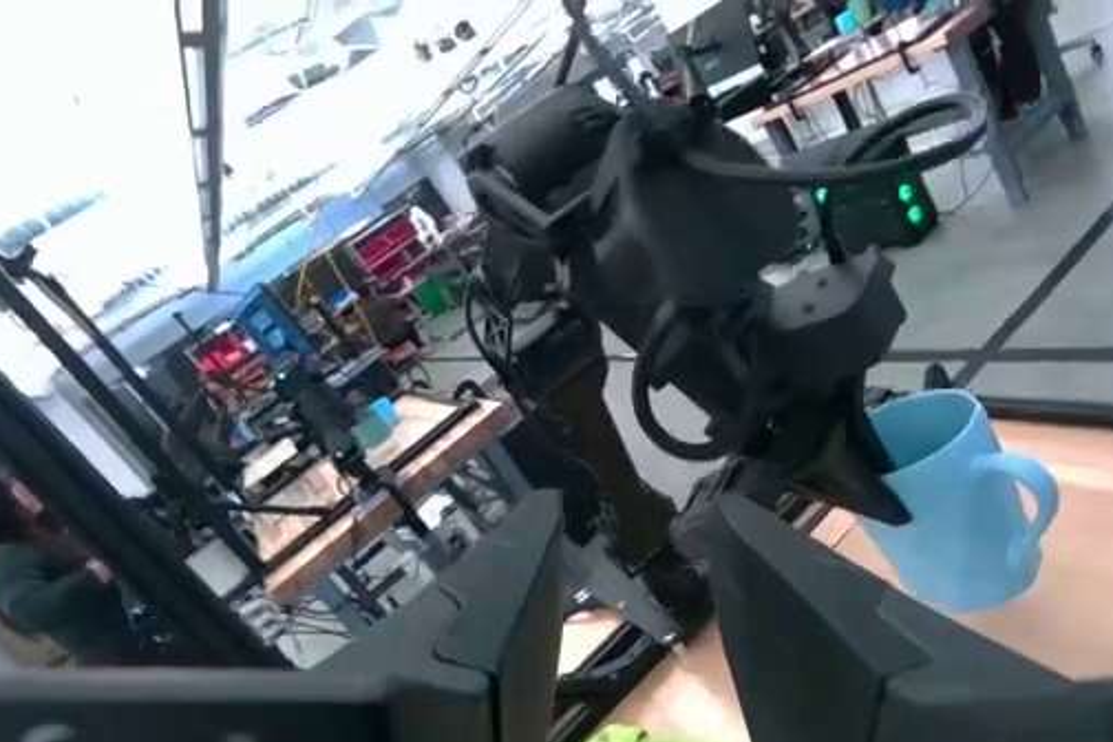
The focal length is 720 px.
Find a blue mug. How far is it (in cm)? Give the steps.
Location: (966, 550)
Opposite edges: (888, 562), (999, 451)
Size in the image = sqrt((999 - 888)**2 + (562 - 451)**2) = 157 px
Actual size ~ 8.6 cm
Distance = focal length * actual size / size in the image = 720 * 8.6 / 157 = 39.4 cm
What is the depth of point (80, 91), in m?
3.372
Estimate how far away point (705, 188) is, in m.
0.290
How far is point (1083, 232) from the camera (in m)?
2.646
